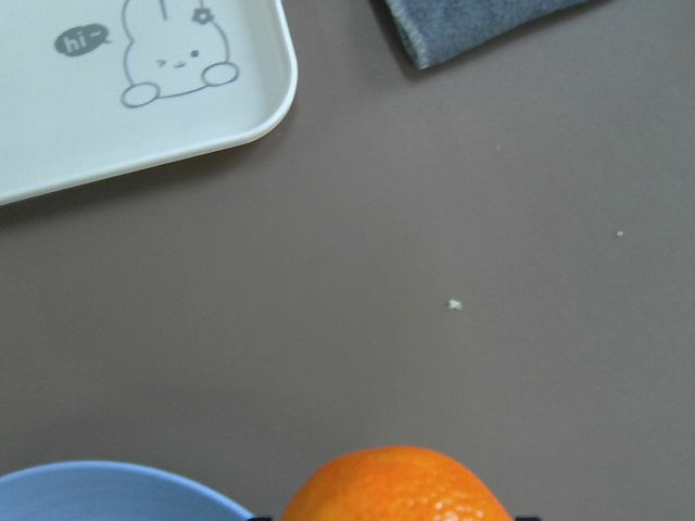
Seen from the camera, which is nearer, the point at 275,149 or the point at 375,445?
the point at 375,445

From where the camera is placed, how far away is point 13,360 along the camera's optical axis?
240 millimetres

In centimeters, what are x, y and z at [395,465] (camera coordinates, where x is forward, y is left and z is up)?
(15.3, -1.4, -6.3)

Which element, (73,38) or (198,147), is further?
(73,38)

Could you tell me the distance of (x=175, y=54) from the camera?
0.26 meters

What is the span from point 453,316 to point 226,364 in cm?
10.8

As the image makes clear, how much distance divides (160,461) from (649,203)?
0.26 m

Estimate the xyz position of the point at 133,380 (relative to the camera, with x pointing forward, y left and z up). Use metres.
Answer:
(0.236, 0.101, -0.057)

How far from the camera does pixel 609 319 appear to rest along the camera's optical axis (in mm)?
230

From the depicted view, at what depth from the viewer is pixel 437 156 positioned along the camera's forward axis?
0.24 m

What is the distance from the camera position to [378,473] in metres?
0.15

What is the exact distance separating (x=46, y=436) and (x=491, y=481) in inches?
8.11

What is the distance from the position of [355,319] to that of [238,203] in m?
0.08

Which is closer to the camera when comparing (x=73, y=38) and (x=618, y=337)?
(x=618, y=337)

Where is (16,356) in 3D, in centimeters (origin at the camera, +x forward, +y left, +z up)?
(24.0, 15.9, -4.7)

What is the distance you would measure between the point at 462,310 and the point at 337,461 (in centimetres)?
9.8

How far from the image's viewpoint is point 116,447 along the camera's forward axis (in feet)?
0.76

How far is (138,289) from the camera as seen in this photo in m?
0.24

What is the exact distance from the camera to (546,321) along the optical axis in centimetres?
23.1

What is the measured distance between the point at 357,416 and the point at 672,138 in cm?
19.9

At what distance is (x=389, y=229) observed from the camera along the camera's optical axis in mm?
240
